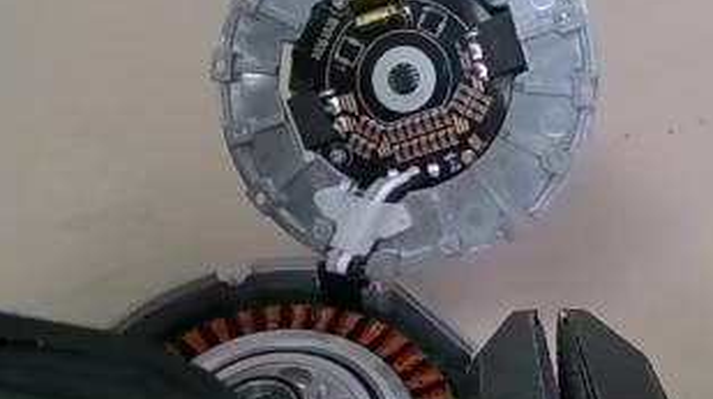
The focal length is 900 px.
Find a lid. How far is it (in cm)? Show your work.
Pixel: (404, 70)
Opposite edges: (230, 143), (584, 9)
Span in pixels = √((584 - 230)² + (143 - 9)²) = 379 px
Physical span ≈ 8.9 cm
Depth = focal length · physical span / span in pixels = 900 · 8.9 / 379 = 21.1 cm
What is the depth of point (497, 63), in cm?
20.7
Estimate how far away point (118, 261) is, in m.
0.251
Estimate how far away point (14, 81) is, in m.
0.317
